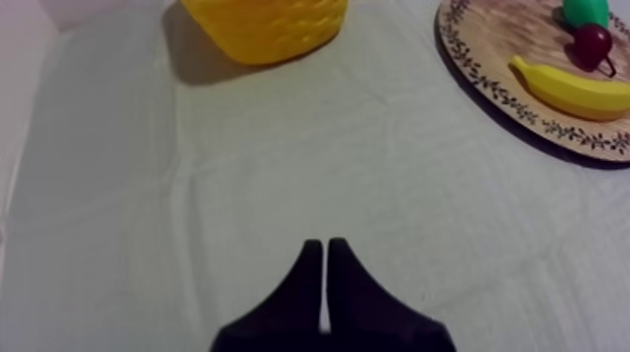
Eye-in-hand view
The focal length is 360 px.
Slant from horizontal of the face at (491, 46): 9°
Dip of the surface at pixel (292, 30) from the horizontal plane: 82°
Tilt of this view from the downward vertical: 31°
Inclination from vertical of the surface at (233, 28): 10°
